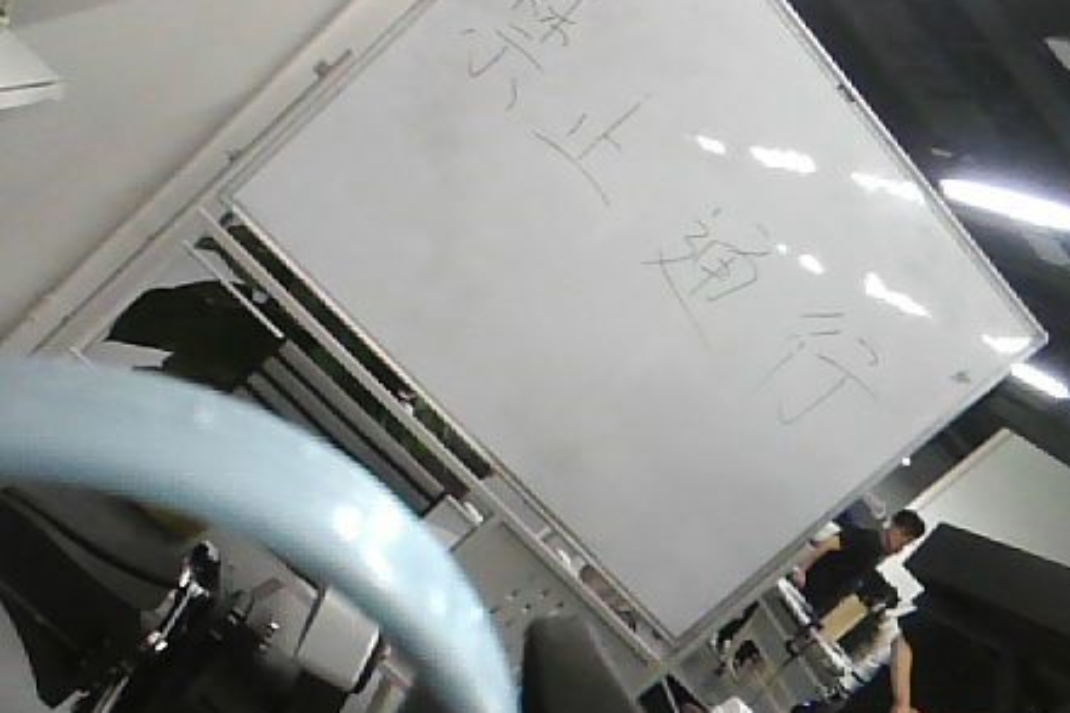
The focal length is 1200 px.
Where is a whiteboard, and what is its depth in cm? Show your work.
Pixel: (619, 236)
Opposite edges: (425, 7), (882, 473)
Apparent span = √((882 - 425)² + (473 - 7)²) = 653 px
Real span ≈ 115.2 cm
Distance = focal length · real span / apparent span = 1200 · 115.2 / 653 = 211.7 cm
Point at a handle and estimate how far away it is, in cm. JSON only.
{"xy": [255, 478], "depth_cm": 7.6}
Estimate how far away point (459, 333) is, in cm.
205.4
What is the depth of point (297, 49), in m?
2.26
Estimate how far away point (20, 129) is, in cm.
223.0
